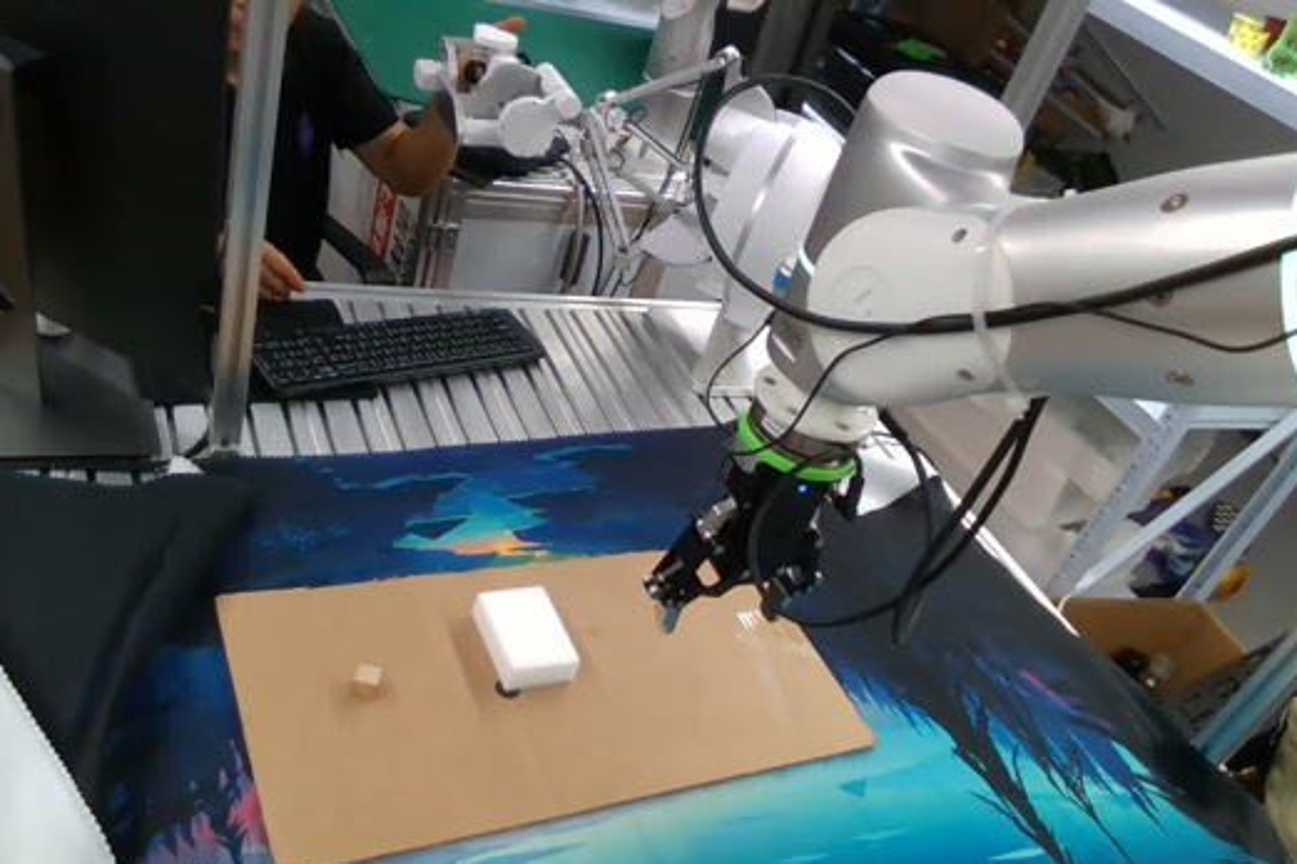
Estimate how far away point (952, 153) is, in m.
0.618
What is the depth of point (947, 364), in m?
0.525
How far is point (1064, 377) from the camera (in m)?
0.493
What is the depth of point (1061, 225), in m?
0.480
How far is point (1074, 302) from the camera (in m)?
0.470
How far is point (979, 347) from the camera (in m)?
0.510
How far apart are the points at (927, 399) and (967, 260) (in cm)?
7.6
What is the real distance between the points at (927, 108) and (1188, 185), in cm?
21.1
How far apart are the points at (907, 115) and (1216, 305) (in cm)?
26.2
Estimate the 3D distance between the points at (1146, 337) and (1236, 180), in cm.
6.6
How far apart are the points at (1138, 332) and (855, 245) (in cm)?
14.7
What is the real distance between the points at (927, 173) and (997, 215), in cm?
12.1
